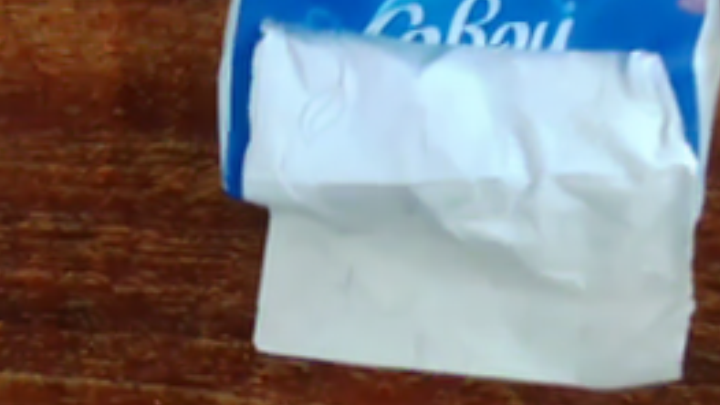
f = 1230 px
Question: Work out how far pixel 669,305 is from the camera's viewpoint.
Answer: Approximately 39.7 cm

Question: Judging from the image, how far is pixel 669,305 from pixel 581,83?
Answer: Approximately 7.9 cm

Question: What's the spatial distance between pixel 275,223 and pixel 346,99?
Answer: Approximately 6.2 cm

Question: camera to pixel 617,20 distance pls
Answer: Approximately 37.0 cm

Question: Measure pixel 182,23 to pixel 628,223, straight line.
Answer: Approximately 15.6 cm

